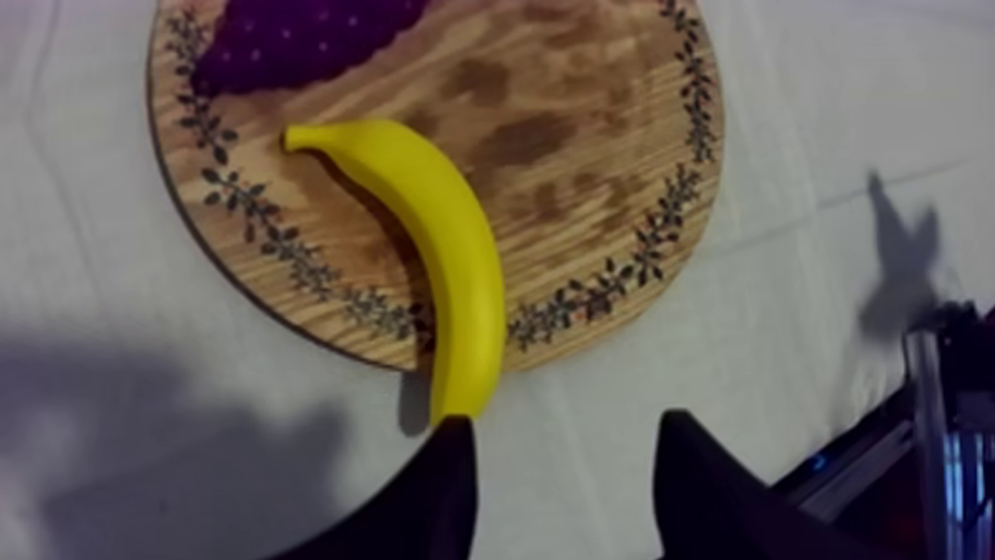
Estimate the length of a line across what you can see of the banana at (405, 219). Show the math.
Real size: about 13.7 cm
Edge pixels: (353, 121), (494, 387)
Size in the image = sqrt((494 - 353)^2 + (387 - 121)^2) = 301 px
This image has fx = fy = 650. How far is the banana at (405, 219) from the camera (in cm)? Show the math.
Depth = focal length * real size / size in the image = 650 * 13.7 / 301 = 29.6 cm
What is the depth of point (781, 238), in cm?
42.7
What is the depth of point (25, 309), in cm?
21.4
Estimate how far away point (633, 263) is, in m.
0.354
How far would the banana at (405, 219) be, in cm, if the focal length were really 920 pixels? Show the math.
Depth = focal length * real size / size in the image = 920 * 13.7 / 301 = 41.9 cm
